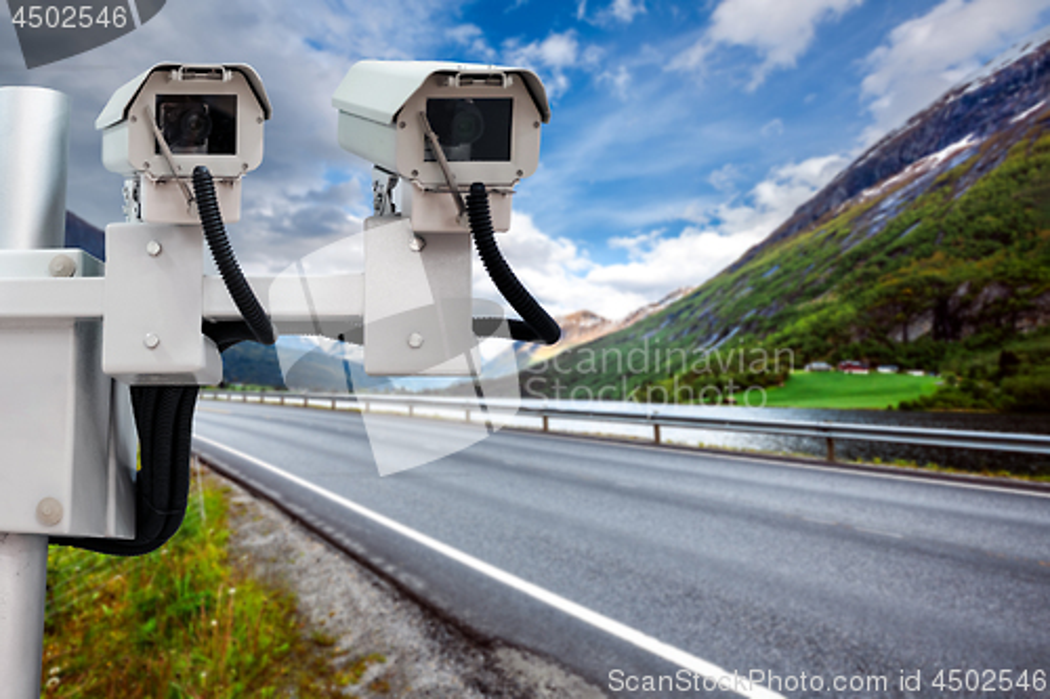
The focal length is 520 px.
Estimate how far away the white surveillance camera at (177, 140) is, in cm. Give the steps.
Endpoints: (96, 119), (268, 119)
Physical span ~ 24.2 cm
Apparent span = 268 - 96 = 172 px
Depth = focal length * physical span / apparent span = 520 * 24.2 / 172 = 73.2 cm
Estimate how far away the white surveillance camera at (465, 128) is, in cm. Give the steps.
Endpoints: (332, 104), (549, 106)
Physical span ~ 31.0 cm
Apparent span = sqrt((549 - 332)**2 + (106 - 104)**2) = 217 px
Depth = focal length * physical span / apparent span = 520 * 31.0 / 217 = 74.3 cm
